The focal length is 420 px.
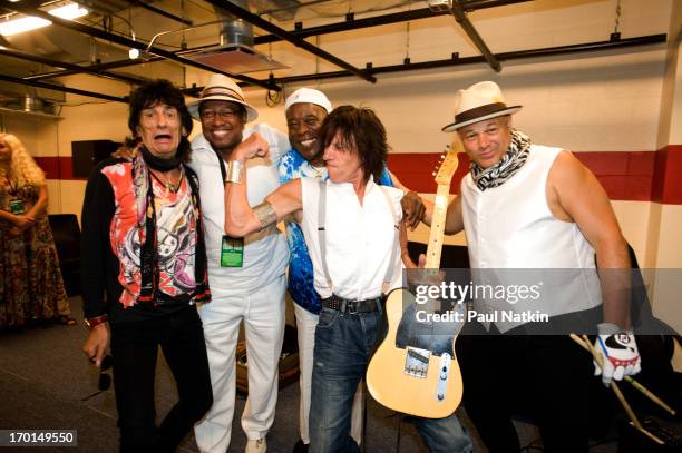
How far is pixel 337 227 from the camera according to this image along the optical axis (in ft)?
5.79

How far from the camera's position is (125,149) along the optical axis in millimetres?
1885

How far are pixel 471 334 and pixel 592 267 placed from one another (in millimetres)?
613

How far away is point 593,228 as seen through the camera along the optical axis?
1.67 m

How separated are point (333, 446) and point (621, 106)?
4139 millimetres

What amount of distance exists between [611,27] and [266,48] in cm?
432

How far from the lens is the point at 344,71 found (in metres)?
5.25

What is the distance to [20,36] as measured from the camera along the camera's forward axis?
592 centimetres

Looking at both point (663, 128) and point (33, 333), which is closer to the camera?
point (663, 128)

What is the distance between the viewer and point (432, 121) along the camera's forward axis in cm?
500

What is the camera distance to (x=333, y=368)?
171 cm

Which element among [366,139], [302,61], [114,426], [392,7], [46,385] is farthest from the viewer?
[302,61]

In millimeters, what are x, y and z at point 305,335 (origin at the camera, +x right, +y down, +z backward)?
(-193, 599, -2281)

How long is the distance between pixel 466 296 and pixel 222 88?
1.68m

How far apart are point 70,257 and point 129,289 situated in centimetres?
527

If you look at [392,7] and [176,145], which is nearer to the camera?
[176,145]

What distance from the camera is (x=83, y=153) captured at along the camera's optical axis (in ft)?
25.8

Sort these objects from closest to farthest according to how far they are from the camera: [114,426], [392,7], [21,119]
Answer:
[114,426], [392,7], [21,119]

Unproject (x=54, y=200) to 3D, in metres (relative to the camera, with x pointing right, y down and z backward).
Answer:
(-6.13, -0.55, -8.88)

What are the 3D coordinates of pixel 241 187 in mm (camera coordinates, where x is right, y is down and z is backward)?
(-427, -167, -1778)

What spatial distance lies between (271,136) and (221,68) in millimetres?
2372

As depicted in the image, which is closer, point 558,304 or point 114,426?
point 558,304

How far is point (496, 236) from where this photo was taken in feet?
6.06
